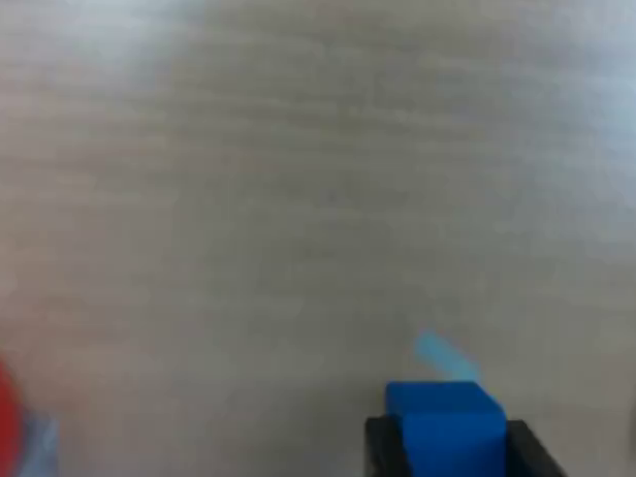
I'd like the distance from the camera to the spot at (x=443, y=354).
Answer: The spot at (x=443, y=354) sits 195 millimetres from the camera.
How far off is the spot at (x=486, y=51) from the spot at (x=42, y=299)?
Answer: Taking depth into account, the spot at (x=42, y=299) and the spot at (x=486, y=51) are 147 millimetres apart.
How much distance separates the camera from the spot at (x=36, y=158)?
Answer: The spot at (x=36, y=158) is at a depth of 178 millimetres.
